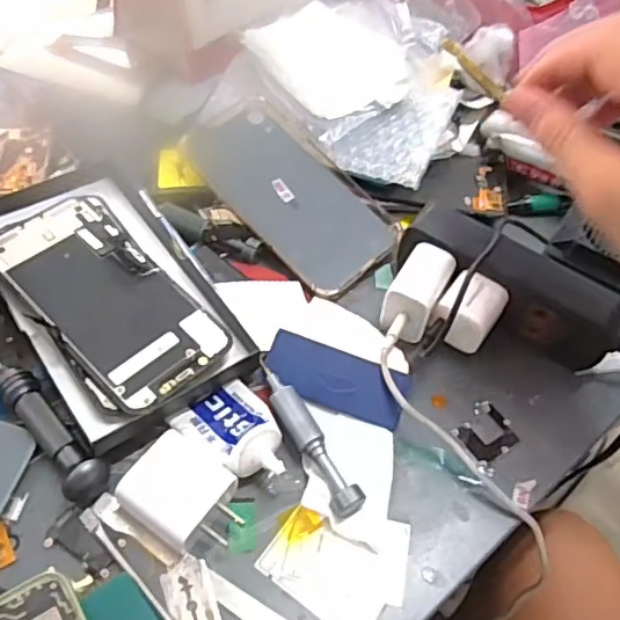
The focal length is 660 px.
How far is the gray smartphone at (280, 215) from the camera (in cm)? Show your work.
Opposite edges: (205, 125), (360, 281)
True size parallel to the image plane ≈ 14.8 cm
Apparent size = √((360 - 205)² + (281 - 125)²) = 220 px
Distance from the camera = focal length × true size / apparent size = 660 × 14.8 / 220 = 44.4 cm
